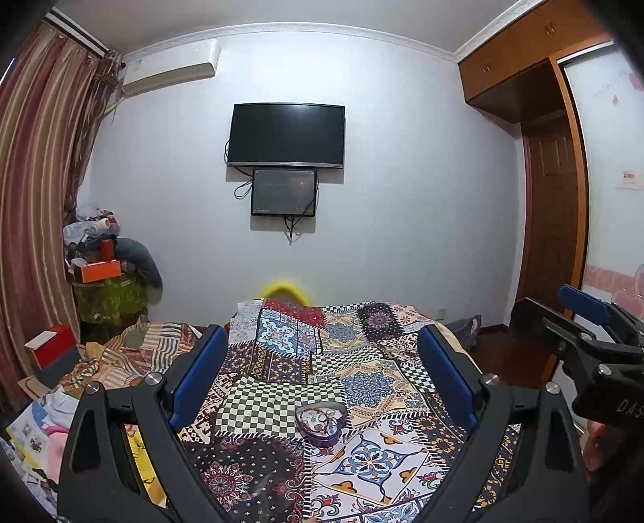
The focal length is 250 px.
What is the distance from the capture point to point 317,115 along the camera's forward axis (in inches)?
54.45

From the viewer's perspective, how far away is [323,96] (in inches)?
56.05

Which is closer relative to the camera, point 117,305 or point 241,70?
point 117,305

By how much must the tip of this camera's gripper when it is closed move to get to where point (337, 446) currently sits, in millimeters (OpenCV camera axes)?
(26, 295, 213)

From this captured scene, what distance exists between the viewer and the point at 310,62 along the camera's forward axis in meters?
1.36

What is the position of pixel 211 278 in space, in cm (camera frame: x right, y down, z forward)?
(-75.2, 13.2, 155.1)

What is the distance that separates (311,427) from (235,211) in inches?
54.89

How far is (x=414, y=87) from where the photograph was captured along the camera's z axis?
145.9 centimetres

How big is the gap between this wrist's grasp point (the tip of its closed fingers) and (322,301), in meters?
1.55

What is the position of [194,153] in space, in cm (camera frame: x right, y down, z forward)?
(-86.8, -71.1, 139.9)

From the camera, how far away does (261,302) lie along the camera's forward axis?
35.40 inches

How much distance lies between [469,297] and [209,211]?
2.10m

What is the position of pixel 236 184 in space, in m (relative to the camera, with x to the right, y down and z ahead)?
(-0.558, -0.478, 1.473)

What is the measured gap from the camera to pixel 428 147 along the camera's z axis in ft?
5.09

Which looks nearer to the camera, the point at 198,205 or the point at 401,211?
the point at 198,205

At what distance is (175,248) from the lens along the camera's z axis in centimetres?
148.5

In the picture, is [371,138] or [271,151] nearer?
[271,151]

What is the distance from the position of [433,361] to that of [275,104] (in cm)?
165.6

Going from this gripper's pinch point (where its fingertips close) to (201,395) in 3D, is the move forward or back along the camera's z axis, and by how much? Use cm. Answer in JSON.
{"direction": "back", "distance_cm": 4.2}

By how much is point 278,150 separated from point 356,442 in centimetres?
147.9

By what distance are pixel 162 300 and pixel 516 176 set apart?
10.332 ft

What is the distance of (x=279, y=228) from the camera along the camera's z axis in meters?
1.55

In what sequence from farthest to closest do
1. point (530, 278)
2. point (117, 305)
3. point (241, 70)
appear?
point (530, 278) → point (241, 70) → point (117, 305)

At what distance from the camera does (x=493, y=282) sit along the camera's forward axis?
1.80 m

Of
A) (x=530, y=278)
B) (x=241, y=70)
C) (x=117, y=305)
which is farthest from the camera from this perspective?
(x=530, y=278)

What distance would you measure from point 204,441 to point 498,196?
234.4cm

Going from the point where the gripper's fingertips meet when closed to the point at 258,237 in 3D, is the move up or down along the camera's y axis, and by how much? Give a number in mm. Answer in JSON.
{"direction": "up", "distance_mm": 176}
